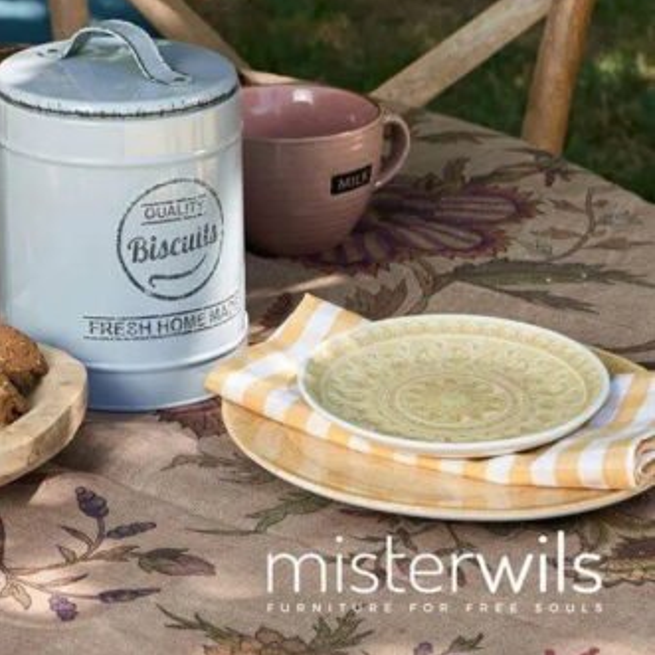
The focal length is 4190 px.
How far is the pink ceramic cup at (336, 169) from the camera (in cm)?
238.6
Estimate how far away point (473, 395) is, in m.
2.177
